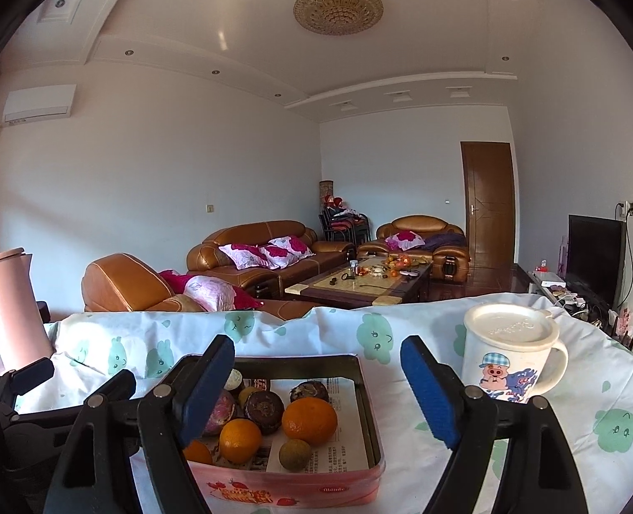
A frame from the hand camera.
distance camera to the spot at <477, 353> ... 7 in
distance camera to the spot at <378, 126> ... 161 in
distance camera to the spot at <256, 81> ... 111 in
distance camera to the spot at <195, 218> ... 103 in
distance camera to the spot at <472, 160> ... 136 in
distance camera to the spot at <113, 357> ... 11 in
